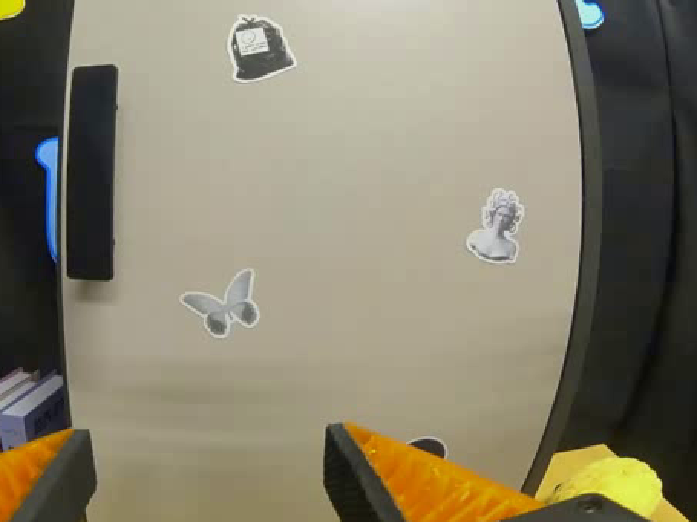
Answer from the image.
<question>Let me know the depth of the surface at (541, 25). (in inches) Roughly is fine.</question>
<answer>The camera is 12 inches from the surface at (541, 25).</answer>
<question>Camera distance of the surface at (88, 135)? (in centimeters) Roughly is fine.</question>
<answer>About 27 centimeters.</answer>
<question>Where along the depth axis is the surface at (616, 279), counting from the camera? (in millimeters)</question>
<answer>The camera is 950 millimeters from the surface at (616, 279).</answer>
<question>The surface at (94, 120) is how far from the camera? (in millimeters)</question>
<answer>That's 271 millimeters.</answer>
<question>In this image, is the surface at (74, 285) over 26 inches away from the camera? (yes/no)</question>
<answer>No</answer>
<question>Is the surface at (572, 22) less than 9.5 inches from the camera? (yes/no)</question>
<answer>No</answer>
